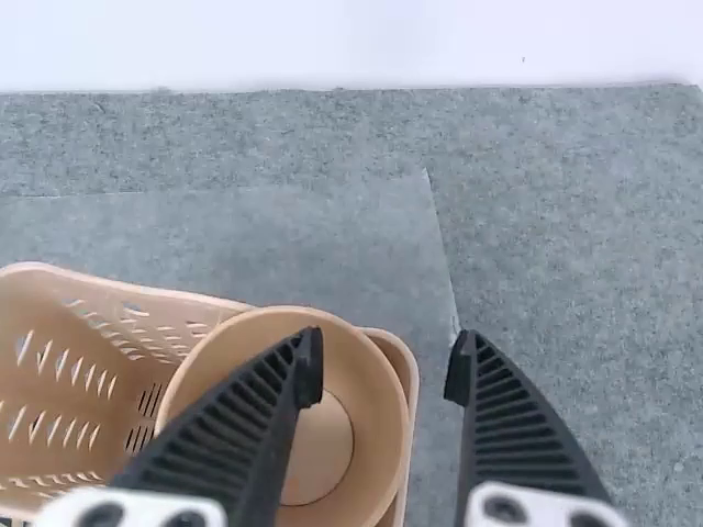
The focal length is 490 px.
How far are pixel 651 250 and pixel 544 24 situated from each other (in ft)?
0.66

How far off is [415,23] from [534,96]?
0.15 meters

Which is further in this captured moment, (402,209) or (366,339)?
(402,209)

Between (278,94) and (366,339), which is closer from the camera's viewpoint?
(366,339)

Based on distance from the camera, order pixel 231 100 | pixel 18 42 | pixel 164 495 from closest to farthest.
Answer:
1. pixel 164 495
2. pixel 18 42
3. pixel 231 100

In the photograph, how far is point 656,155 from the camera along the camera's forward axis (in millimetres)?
448

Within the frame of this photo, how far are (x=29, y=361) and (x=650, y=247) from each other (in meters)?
0.42

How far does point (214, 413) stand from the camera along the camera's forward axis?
0.322 feet

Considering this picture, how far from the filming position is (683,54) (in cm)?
43.5

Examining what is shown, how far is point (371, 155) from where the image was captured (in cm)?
40.7

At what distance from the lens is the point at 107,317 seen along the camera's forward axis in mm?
204

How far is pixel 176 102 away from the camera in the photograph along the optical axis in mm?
403

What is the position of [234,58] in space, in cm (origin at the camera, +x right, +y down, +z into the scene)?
(-9.6, -15.5, 37.6)

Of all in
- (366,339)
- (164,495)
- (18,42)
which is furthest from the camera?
(18,42)

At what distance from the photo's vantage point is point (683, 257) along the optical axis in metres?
0.41

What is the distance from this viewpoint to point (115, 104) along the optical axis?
393 mm

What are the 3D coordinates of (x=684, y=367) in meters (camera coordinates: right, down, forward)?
(0.237, 0.076, 0.365)

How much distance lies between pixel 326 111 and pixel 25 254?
0.25m

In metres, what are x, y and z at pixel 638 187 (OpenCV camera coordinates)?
(0.239, -0.066, 0.430)

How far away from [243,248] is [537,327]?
22.1cm

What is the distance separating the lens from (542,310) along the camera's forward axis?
0.37m

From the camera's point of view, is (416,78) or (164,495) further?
(416,78)

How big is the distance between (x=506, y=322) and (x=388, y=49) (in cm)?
22.8
